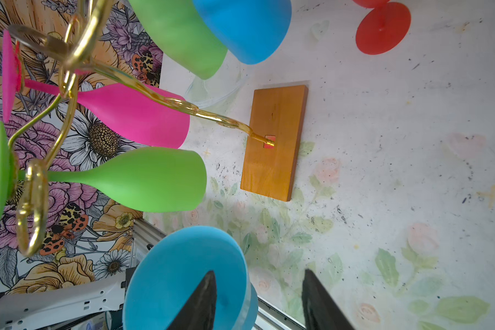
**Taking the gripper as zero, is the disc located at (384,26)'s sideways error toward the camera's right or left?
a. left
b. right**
b. right

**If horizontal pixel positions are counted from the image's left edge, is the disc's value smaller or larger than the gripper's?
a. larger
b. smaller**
a. larger

